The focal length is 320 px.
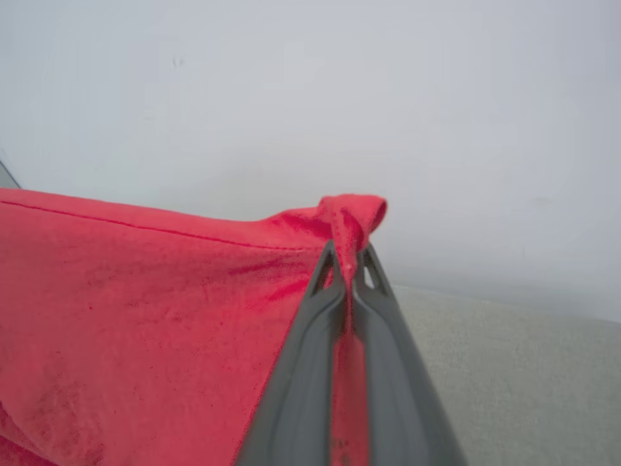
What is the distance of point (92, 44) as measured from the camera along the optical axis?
0.52 m

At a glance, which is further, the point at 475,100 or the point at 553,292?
the point at 553,292

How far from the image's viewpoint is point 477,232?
0.49 m

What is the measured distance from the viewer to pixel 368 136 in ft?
1.49

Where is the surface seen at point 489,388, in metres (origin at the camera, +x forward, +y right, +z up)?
(0.288, 0.173, -0.151)

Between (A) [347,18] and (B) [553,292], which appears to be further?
(B) [553,292]

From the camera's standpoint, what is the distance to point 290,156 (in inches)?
20.52

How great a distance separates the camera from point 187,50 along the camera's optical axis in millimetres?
471

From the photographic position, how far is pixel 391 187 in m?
0.49

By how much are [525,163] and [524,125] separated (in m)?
0.06

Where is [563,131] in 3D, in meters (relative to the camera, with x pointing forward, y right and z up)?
(0.357, 0.317, 0.128)

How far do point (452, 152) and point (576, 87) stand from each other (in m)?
0.16

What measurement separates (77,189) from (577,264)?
3.465 ft

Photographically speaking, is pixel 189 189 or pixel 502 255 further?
pixel 189 189

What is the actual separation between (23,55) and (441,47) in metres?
0.72

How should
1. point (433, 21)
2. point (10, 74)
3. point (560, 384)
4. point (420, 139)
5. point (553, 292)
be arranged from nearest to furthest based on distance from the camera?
1. point (560, 384)
2. point (433, 21)
3. point (420, 139)
4. point (553, 292)
5. point (10, 74)

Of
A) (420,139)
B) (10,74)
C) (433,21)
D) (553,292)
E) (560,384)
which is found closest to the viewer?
(560,384)

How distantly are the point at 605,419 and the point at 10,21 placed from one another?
1.00m

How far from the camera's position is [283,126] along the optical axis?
49.2 cm

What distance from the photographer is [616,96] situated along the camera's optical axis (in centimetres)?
31.4

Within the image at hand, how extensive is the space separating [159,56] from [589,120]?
1.979 ft

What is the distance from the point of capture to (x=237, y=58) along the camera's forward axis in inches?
17.78

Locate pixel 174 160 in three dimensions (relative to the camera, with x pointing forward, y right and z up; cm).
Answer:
(61.9, -25.4, 13.9)
